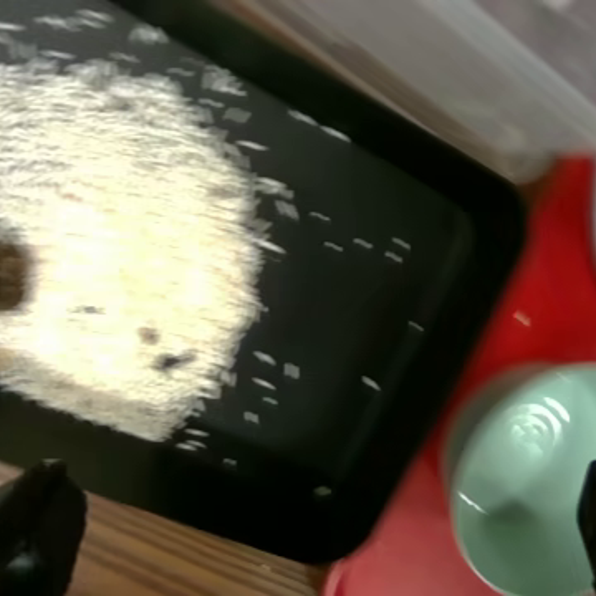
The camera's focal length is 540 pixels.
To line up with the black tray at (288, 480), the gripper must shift left.
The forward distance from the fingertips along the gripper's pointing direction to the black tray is one hundred thirty-two millimetres.
